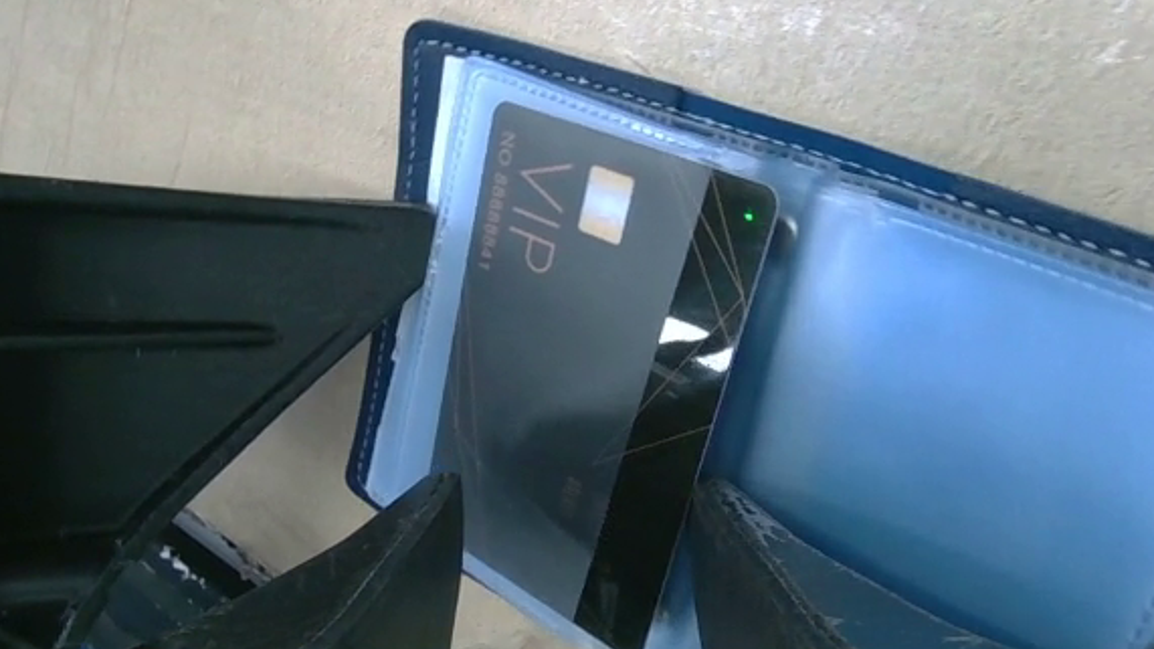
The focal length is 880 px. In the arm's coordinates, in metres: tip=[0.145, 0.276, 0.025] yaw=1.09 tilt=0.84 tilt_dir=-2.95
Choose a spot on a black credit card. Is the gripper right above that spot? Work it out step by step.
Black credit card: pixel (621, 233)
Where the gripper would land: (589, 493)
Error right in the picture ~ 0.007 m
Error up in the picture ~ 0.045 m
Picture right, in the arm's axes = (cos(yaw), sin(yaw)) = (cos(1.09), sin(1.09)) = (0.462, 0.887)
Picture up, in the arm's axes = (-sin(yaw), cos(yaw)) = (-0.887, 0.462)
Move = error right * picture right + error up * picture up = 0.007 * (0.462, 0.887) + 0.045 * (-0.887, 0.462) = (-0.037, 0.027) m
Target = tip + move = (0.145, 0.276) + (-0.037, 0.027) = (0.108, 0.303) m
Distance to move = sqrt((-0.037)**2 + 0.027**2) = 0.046 m
Lined up (within 0.02 m)? 0.046 >= 0.02, so no
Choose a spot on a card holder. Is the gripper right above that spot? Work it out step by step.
Card holder: pixel (938, 239)
Where the gripper would land: (589, 493)
Error right in the picture ~ 0.054 m
Error up in the picture ~ 0.046 m
Picture right, in the arm's axes = (cos(yaw), sin(yaw)) = (cos(1.09), sin(1.09)) = (0.462, 0.887)
Picture up, in the arm's axes = (-sin(yaw), cos(yaw)) = (-0.887, 0.462)
Move = error right * picture right + error up * picture up = 0.054 * (0.462, 0.887) + 0.046 * (-0.887, 0.462) = (-0.016, 0.069) m
Target = tip + move = (0.145, 0.276) + (-0.016, 0.069) = (0.129, 0.345) m
Distance to move = sqrt((-0.016)**2 + 0.069**2) = 0.071 m
Lined up (within 0.02 m)? 0.071 >= 0.02, so no
